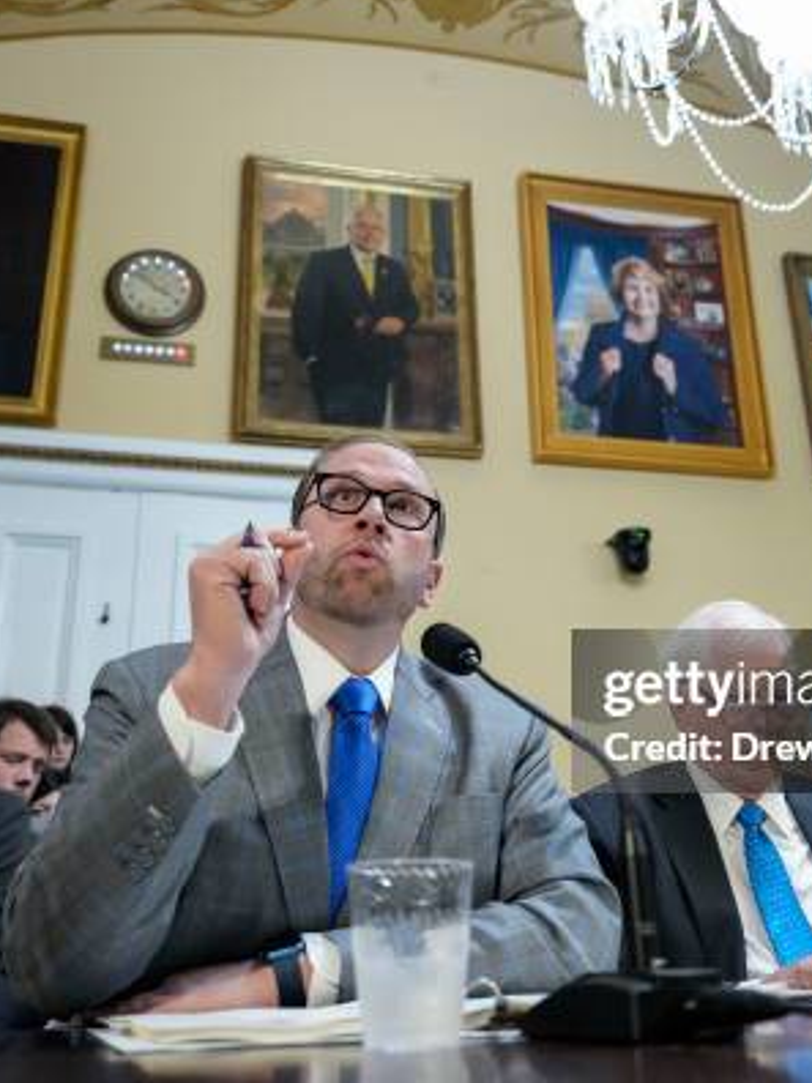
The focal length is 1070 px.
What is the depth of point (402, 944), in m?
0.880
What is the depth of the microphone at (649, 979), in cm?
85.8
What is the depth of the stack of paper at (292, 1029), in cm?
90.6
